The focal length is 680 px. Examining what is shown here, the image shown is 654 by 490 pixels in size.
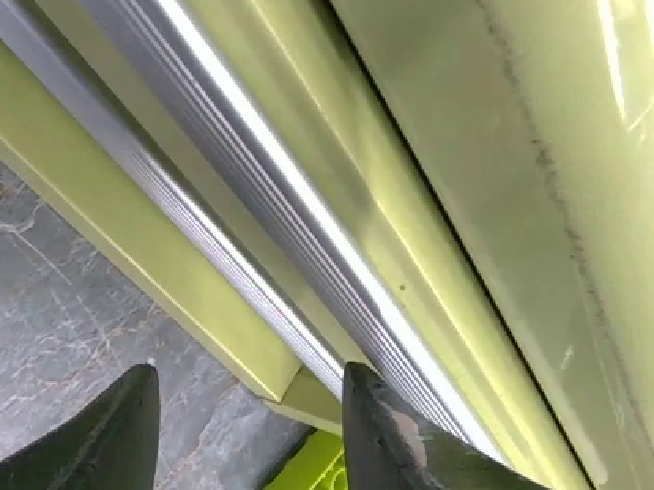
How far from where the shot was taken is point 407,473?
8.7 centimetres

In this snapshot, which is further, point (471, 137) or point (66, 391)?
point (66, 391)

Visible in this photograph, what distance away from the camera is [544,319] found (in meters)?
0.11

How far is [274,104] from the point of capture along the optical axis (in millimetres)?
84

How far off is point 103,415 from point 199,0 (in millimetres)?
66

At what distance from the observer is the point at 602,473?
0.501 feet

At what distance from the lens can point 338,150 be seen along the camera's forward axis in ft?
0.29

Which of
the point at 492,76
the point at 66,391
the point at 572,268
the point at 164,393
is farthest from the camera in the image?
the point at 164,393

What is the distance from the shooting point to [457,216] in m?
0.10

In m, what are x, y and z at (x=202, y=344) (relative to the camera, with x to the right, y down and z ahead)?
(-0.048, 0.038, 0.256)

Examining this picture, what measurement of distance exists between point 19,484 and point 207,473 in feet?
0.65

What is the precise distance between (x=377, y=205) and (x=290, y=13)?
0.097 feet

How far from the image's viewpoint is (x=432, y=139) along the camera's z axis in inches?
3.48

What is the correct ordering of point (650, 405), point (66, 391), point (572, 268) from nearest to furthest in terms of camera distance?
1. point (572, 268)
2. point (650, 405)
3. point (66, 391)

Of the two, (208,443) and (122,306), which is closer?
(122,306)

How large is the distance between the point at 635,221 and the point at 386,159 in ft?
0.10

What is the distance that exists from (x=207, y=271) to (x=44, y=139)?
0.248ft

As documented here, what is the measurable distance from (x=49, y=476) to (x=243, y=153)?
4.8 centimetres

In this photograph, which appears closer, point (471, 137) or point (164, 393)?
point (471, 137)

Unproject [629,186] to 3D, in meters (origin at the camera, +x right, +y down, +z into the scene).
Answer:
(0.034, -0.007, 0.083)

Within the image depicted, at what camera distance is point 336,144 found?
8.8cm

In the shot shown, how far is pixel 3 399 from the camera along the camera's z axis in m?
0.20

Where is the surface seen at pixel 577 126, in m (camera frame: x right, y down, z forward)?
(0.026, -0.012, 0.076)
